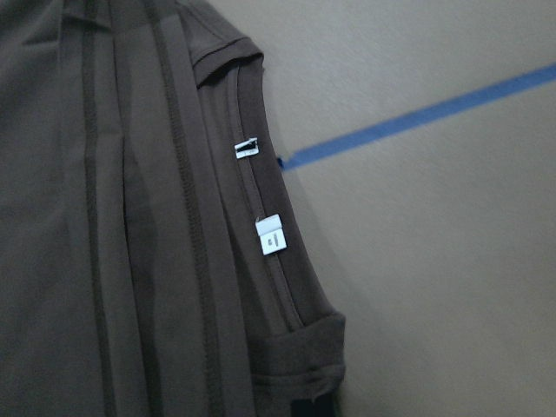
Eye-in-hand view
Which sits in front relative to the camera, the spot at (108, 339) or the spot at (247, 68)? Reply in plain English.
Of the two, the spot at (108, 339) and the spot at (247, 68), the one nearest the camera is the spot at (108, 339).

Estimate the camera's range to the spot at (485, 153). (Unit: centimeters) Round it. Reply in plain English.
The z-distance from the camera to the spot at (485, 153) is 21 centimeters.

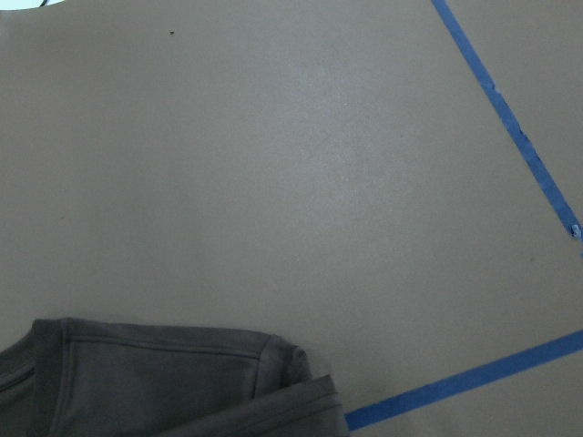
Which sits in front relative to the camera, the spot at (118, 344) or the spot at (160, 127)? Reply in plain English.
Of the two, the spot at (118, 344) and the spot at (160, 127), the one nearest the camera is the spot at (118, 344).

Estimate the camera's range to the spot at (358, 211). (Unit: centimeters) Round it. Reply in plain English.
The z-distance from the camera to the spot at (358, 211) is 29 centimeters.

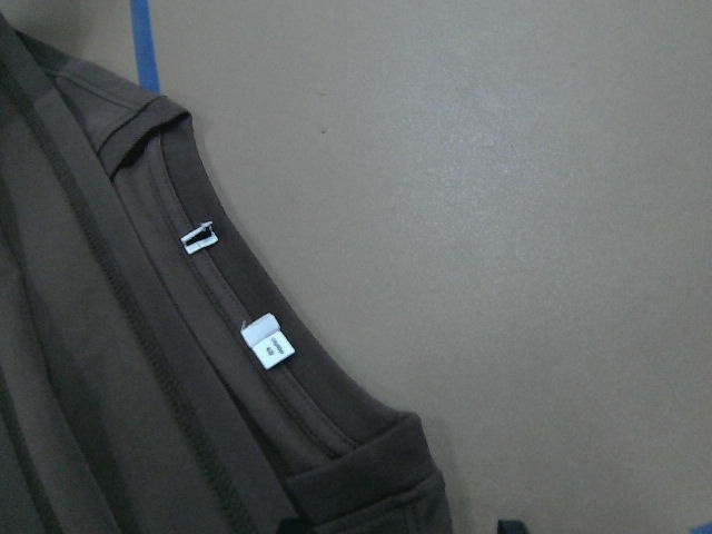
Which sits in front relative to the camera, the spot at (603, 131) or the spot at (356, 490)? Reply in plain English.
Of the two, the spot at (603, 131) and the spot at (356, 490), the one nearest the camera is the spot at (356, 490).

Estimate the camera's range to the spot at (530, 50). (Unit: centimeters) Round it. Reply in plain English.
The z-distance from the camera to the spot at (530, 50) is 23 centimeters.

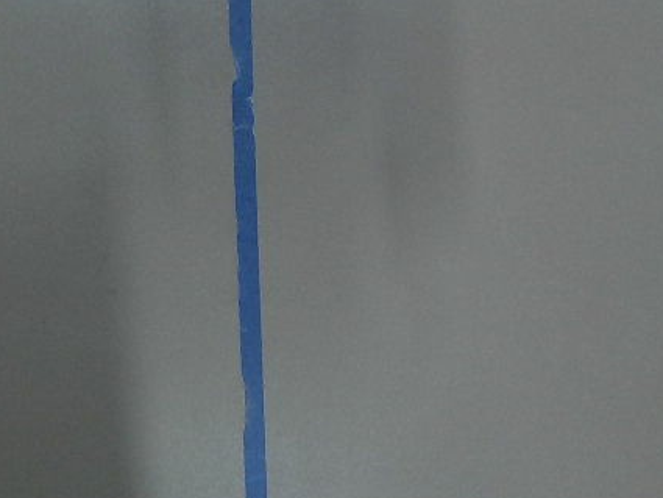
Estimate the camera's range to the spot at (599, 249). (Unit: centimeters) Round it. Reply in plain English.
The z-distance from the camera to the spot at (599, 249) is 35 centimeters.

